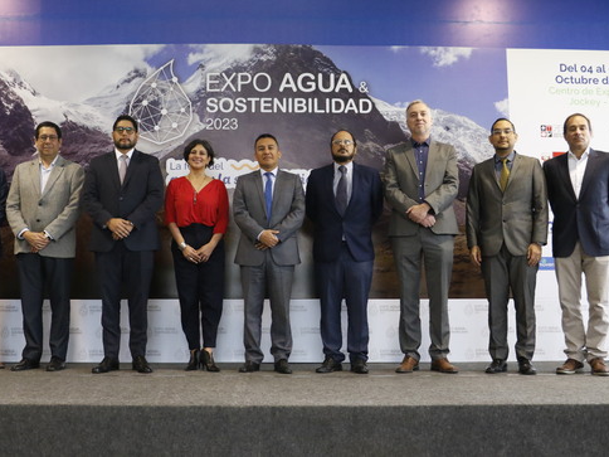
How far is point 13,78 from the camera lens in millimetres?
4671

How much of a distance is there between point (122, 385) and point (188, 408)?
0.74 meters

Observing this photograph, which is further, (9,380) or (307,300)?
(307,300)

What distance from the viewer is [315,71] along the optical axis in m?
4.79

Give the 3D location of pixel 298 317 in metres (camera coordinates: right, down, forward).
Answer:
(-0.05, 0.69, 4.59)

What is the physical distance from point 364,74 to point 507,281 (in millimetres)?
1979

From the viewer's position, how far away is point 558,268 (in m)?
4.08

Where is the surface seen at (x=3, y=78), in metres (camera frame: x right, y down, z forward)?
(-2.41, -1.20, 4.66)

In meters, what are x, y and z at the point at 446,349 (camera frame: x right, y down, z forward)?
(0.93, 0.79, 3.97)

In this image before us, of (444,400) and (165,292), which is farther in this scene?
(165,292)

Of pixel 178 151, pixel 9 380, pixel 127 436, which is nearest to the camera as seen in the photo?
pixel 127 436

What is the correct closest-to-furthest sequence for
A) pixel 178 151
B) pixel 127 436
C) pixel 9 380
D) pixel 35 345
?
pixel 127 436, pixel 9 380, pixel 35 345, pixel 178 151

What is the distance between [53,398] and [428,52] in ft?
12.4

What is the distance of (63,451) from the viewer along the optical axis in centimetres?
253

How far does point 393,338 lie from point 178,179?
2.02 meters

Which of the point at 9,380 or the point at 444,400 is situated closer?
the point at 444,400

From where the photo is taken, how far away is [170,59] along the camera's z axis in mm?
4761

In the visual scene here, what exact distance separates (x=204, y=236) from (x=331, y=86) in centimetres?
167

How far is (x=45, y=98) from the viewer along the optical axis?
4691 mm

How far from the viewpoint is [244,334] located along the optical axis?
13.2 feet

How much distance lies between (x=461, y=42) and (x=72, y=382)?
156 inches

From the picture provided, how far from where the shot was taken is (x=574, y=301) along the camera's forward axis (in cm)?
402

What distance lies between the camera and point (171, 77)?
4.74 metres
